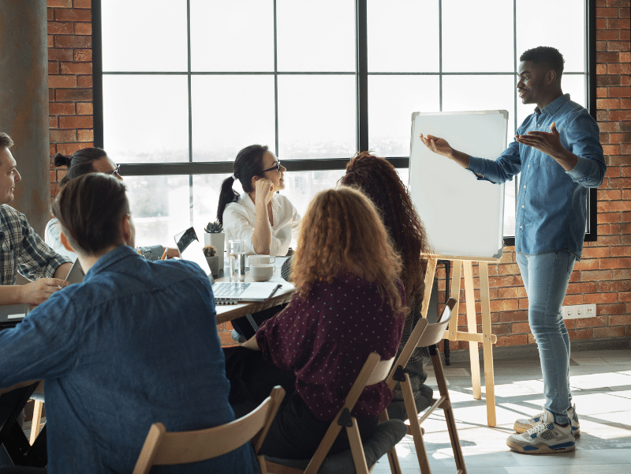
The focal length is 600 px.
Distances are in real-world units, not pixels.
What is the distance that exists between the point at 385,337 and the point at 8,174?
1477 mm

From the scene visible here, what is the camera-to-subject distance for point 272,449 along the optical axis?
1.54 m

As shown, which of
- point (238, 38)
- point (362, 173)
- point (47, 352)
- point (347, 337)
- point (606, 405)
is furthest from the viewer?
point (238, 38)

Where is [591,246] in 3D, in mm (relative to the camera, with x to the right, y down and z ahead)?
(1887, 67, 4109)

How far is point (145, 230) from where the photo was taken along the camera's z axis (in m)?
3.75

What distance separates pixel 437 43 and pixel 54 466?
3583mm

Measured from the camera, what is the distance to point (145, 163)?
3.71 m

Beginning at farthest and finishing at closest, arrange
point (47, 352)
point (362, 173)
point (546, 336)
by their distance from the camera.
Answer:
point (546, 336)
point (362, 173)
point (47, 352)

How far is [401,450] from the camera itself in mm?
2623

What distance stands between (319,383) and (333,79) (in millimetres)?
2776

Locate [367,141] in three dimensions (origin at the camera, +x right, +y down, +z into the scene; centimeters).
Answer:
(34, -63, 395)

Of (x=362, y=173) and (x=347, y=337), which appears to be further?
(x=362, y=173)

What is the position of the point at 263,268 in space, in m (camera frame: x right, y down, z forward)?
(-0.19, 0.12, 2.24)

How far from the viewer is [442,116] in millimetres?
3371

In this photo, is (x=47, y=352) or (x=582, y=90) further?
(x=582, y=90)

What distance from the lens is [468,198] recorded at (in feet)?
10.7

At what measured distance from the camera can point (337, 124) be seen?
155 inches

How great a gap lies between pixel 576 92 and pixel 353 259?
129 inches

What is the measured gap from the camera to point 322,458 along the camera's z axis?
1.49m

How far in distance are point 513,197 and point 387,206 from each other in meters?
2.38

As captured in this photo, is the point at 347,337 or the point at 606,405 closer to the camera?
the point at 347,337

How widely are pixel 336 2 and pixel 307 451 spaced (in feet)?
10.2

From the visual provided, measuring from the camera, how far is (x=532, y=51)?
2.65 meters
